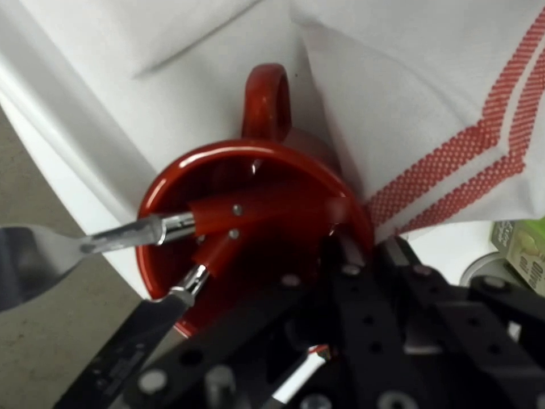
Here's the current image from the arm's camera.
Query: depth from camera for point column 95, row 122
I need it in millimeters.
Result: Roughly 225 mm
Query: Could you estimate how far point column 107, row 295 is from the camera (millimeters)?
Result: Roughly 1229 mm
Query: Note to self: check how much farther point column 65, row 289 is from the camera than point column 174, row 233. I need it in millimeters.
Result: Roughly 1067 mm
Query: how much further back is point column 226, row 58 compared to point column 540, row 78
I need it in millimeters.
Result: Roughly 60 mm
Query: I want to know how far point column 346, row 349 is from the camera. I need it in millimeters.
Result: Roughly 89 mm
Query: How far is point column 95, row 122 located from point column 65, row 289 (millimeters)?
Result: Roughly 1146 mm
